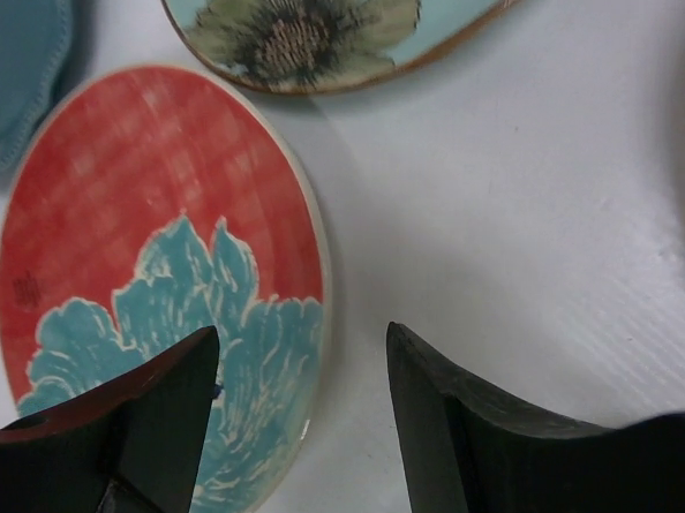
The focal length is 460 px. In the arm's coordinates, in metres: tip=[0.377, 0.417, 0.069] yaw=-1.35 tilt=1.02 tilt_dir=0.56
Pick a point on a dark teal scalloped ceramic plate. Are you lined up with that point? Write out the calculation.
Dark teal scalloped ceramic plate: pixel (7, 42)
Going straight down, the gripper lands at: (318, 332)
Gap right in the image ~ -0.229 m
Gap up in the image ~ 0.179 m
Image right, in the arm's axes = (cos(yaw), sin(yaw)) = (cos(-1.35), sin(-1.35)) = (0.219, -0.976)
Image up, in the arm's axes = (-sin(yaw), cos(yaw)) = (0.976, 0.219)
Move = gap right * image right + gap up * image up = -0.229 * (0.219, -0.976) + 0.179 * (0.976, 0.219) = (0.125, 0.263) m
New position = tip + move = (0.377, 0.417) + (0.125, 0.263) = (0.502, 0.680) m
Distance to move = sqrt(0.125**2 + 0.263**2) = 0.291 m
Lined up (within 0.02 m)? 0.291 >= 0.02, so no
